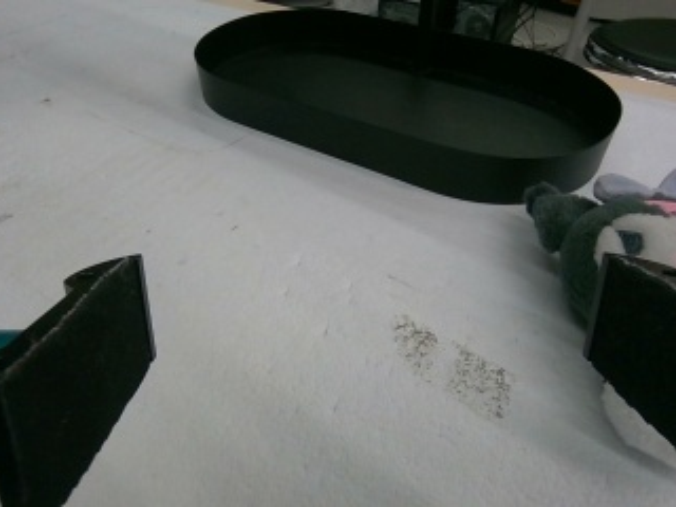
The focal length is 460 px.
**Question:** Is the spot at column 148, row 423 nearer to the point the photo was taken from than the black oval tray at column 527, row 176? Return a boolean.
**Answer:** True

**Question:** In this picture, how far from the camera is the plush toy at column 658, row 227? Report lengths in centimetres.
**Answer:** Estimated at 16.3 centimetres.

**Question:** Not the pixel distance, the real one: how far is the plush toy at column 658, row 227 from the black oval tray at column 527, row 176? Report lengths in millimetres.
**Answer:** Estimated: 84 millimetres.

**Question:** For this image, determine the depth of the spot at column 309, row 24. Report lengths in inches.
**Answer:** Its depth is about 15.6 inches.

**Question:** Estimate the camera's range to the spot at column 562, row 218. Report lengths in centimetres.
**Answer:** Close to 20.2 centimetres.

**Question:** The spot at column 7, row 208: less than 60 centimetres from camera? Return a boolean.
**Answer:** True

